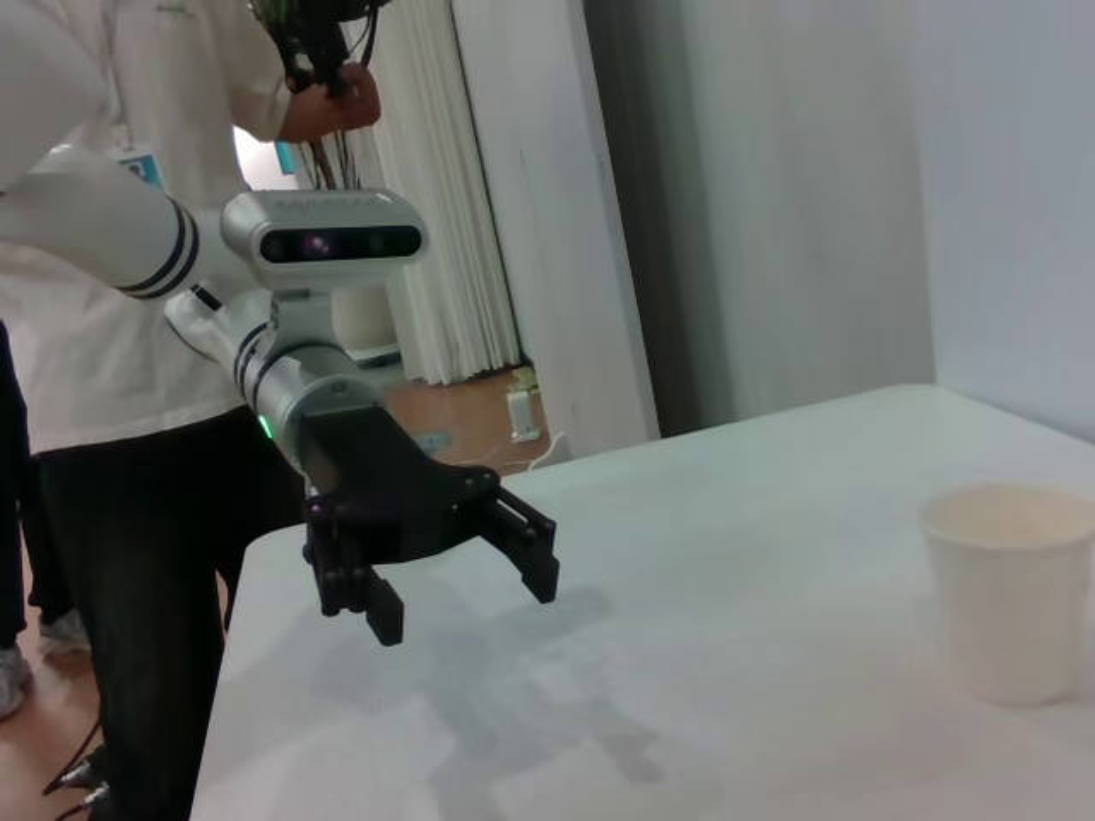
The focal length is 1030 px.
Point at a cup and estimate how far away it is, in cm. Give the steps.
Position in the image: (1012, 587)
Edges: (1007, 484), (1007, 703)
Size in the image = 703 - 484 = 219 px
True size: about 10.1 cm
Distance = focal length * true size / size in the image = 1030 * 10.1 / 219 = 47.5 cm
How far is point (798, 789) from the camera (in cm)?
43.8
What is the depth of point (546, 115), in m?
2.41
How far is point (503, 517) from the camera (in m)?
0.50
